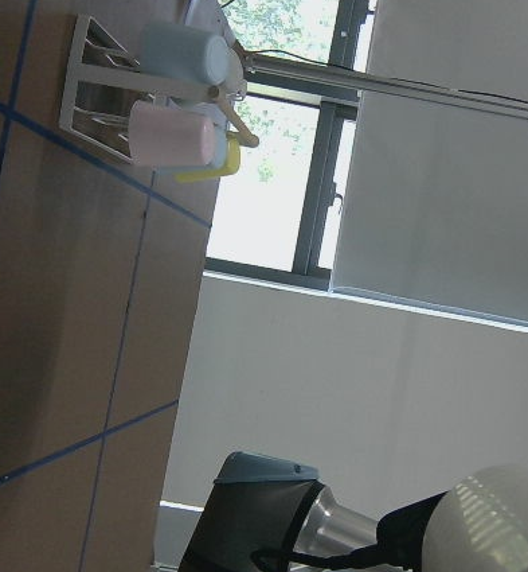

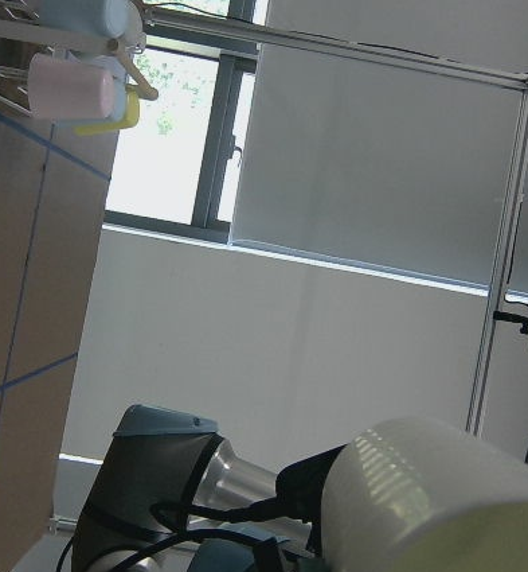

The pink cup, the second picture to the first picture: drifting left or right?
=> right
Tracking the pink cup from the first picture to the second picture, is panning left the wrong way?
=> no
